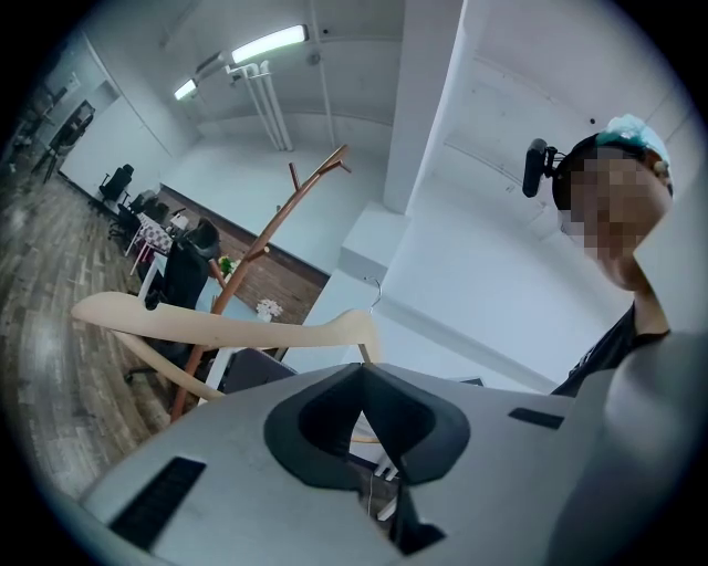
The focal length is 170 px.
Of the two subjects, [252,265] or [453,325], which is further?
[252,265]

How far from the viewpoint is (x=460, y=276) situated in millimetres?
1383

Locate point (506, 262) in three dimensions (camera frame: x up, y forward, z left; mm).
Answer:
(213, 1410, -1587)

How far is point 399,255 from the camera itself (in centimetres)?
145.1

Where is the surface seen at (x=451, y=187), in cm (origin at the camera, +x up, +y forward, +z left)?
(114.9, 168.9, -115.4)

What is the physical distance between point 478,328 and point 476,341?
0.358 ft

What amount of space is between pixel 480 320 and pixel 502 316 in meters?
0.28

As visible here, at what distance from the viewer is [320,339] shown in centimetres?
15.5

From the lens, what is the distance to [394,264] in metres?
1.40

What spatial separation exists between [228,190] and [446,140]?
113.11 inches

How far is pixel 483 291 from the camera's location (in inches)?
52.65

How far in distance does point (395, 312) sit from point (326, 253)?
824 millimetres

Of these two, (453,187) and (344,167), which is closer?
(344,167)

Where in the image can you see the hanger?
(199,322)

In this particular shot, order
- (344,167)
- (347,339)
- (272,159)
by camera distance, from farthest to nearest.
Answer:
(272,159) > (344,167) > (347,339)

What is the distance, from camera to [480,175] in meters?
1.41

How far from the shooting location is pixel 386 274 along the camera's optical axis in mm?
1263

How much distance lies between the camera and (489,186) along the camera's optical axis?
144.3 centimetres
